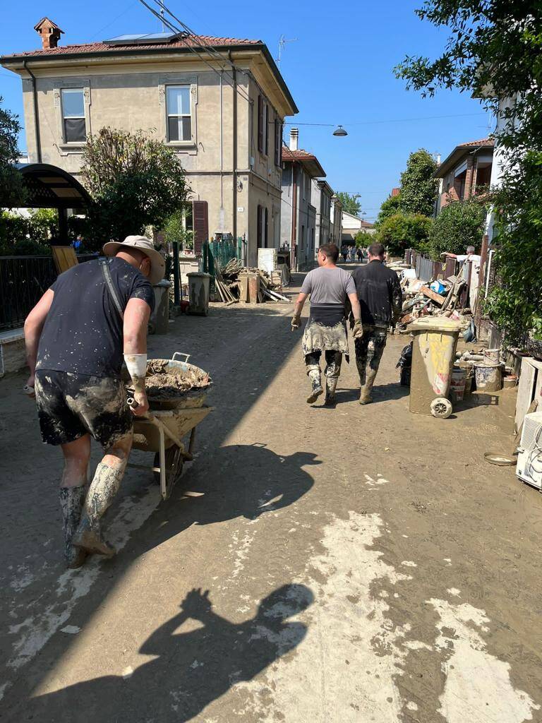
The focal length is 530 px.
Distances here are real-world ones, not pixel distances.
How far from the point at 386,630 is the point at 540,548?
1.49 metres

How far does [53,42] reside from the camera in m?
20.8

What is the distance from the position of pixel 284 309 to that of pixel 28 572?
44.8 feet

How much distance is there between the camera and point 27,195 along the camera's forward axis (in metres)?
8.28

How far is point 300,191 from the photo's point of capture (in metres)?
33.4

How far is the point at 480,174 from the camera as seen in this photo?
91.2 ft

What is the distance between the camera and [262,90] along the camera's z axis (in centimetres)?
2108

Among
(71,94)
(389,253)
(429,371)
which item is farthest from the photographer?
(389,253)

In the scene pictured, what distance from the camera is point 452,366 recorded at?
20.8 feet

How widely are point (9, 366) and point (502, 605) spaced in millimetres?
6789

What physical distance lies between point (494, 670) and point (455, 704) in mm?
324

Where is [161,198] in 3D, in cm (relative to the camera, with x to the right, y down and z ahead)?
(-259, -385, 1251)

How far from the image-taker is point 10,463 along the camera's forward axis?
471 cm

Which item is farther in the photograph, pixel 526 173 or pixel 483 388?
pixel 483 388

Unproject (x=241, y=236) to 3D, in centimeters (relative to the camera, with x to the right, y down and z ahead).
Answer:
(-110, -468, 1994)

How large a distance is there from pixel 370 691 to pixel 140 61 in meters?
20.8

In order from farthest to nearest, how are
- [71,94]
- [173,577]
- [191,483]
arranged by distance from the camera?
1. [71,94]
2. [191,483]
3. [173,577]

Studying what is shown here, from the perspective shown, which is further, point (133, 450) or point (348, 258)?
point (348, 258)

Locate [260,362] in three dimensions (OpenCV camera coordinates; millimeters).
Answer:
(-188, 18, 9109)

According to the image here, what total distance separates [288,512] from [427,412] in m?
3.07

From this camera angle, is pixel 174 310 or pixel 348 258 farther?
pixel 348 258

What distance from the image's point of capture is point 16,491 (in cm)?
416

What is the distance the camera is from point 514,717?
224 centimetres
